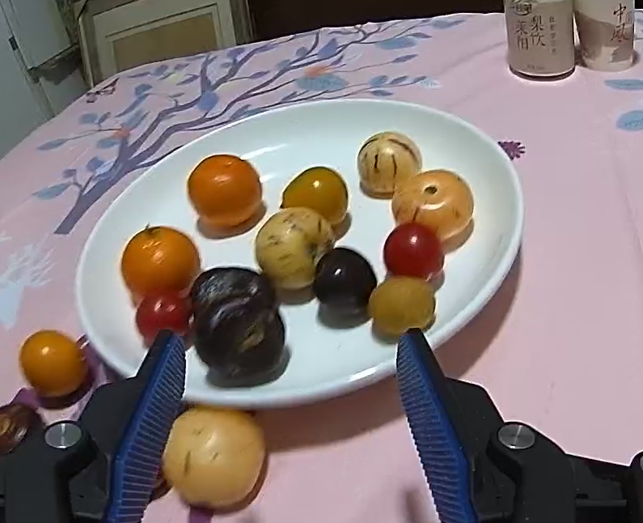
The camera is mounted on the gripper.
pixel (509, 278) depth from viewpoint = 24.7cm
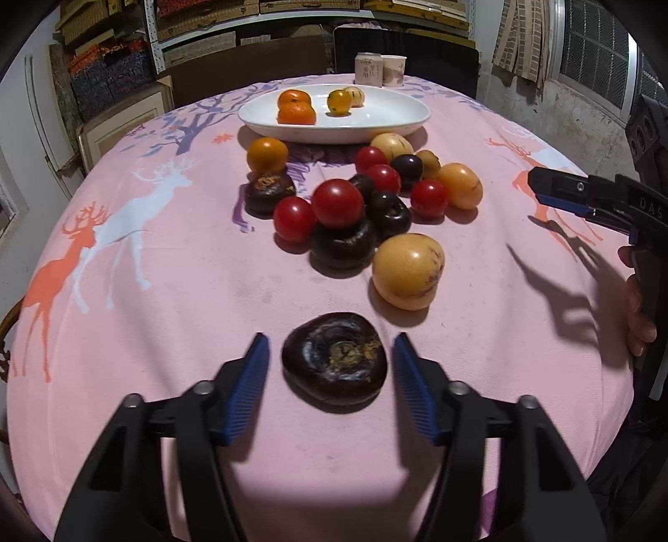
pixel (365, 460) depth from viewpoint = 9.0cm
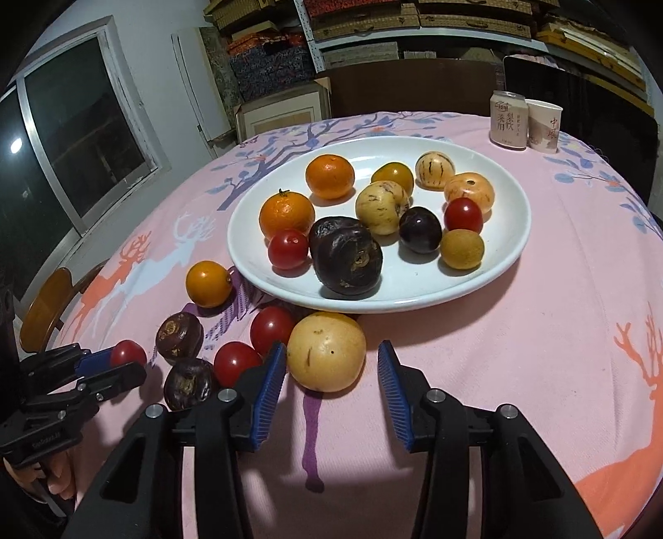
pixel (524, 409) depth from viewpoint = 9.2cm
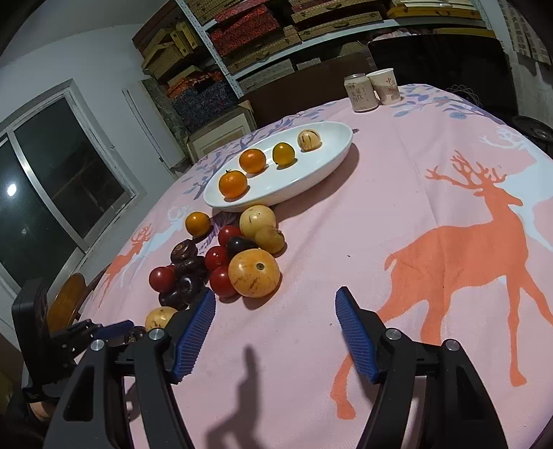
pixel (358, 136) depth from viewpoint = 34.8cm
